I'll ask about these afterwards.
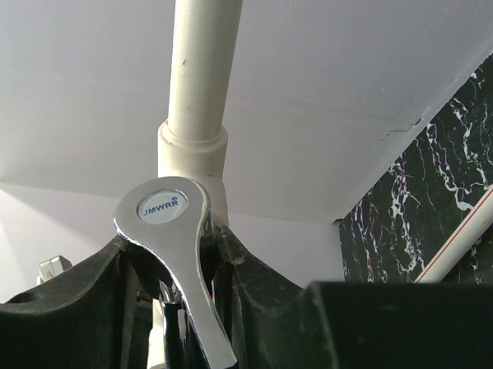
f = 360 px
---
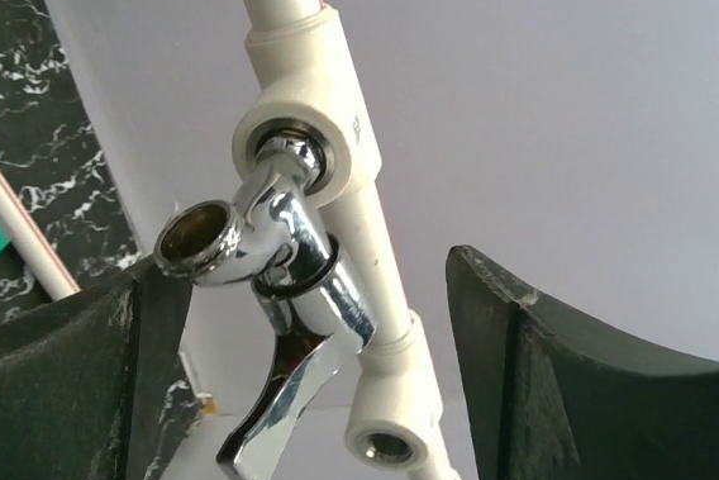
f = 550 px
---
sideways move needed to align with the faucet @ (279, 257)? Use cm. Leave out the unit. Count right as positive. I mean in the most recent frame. -0.9
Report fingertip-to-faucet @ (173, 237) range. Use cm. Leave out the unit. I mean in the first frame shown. 4.3
